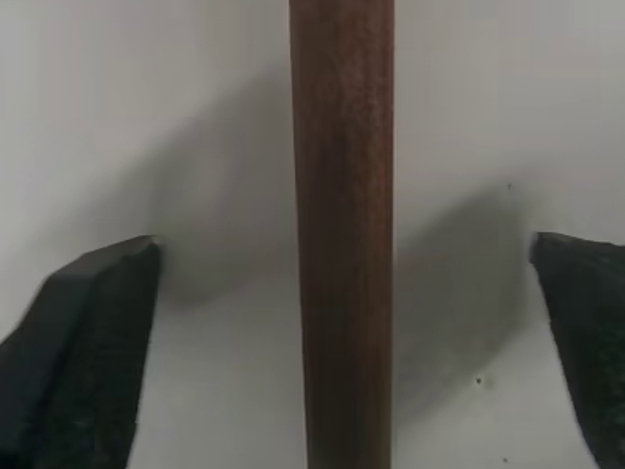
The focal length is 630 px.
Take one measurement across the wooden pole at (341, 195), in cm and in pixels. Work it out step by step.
Real size ≈ 1.2 cm
Opposite edges: (299, 195), (392, 195)
Apparent size = 392 − 299 = 93 px
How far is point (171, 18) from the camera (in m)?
0.105
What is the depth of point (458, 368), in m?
0.116
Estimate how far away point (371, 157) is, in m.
0.080
